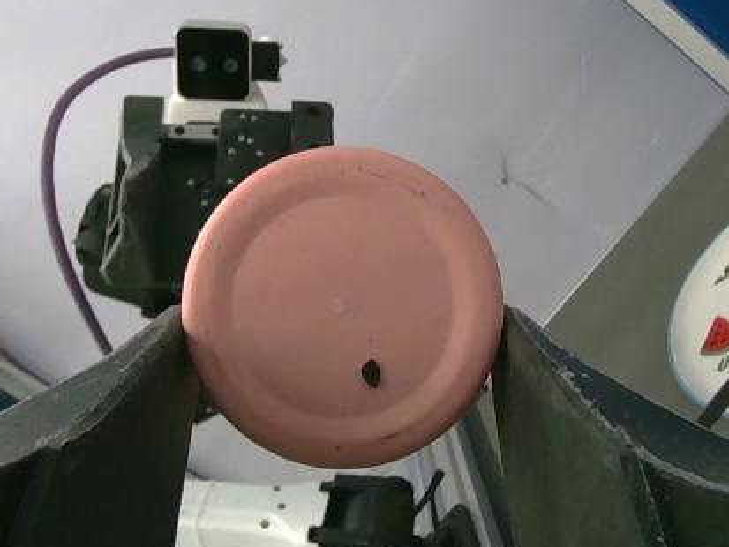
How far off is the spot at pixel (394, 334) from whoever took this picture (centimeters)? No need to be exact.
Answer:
13 cm
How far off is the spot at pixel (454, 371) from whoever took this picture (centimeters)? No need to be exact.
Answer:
12 cm
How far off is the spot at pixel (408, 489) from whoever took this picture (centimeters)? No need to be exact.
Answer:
59 cm
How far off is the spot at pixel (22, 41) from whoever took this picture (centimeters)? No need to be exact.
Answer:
73 cm
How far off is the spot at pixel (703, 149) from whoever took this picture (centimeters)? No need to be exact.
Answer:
70 cm
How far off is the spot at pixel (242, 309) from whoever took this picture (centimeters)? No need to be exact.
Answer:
13 cm
